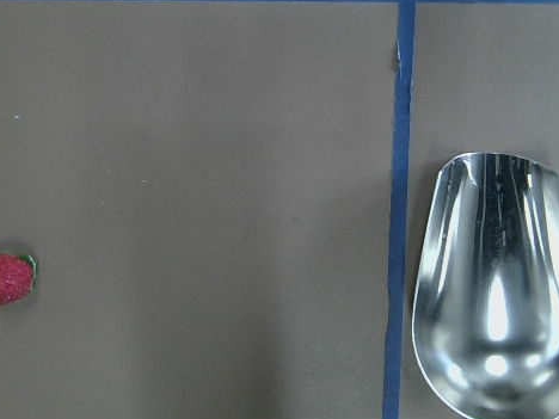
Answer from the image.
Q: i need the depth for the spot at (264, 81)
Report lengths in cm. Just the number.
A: 34
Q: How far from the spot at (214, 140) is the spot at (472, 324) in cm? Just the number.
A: 19
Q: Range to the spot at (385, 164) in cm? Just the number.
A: 34
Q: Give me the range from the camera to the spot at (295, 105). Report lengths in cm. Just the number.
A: 34
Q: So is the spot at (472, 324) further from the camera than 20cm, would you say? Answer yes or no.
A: yes
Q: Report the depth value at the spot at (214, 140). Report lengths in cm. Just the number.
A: 34
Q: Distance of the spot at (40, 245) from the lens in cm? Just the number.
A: 35
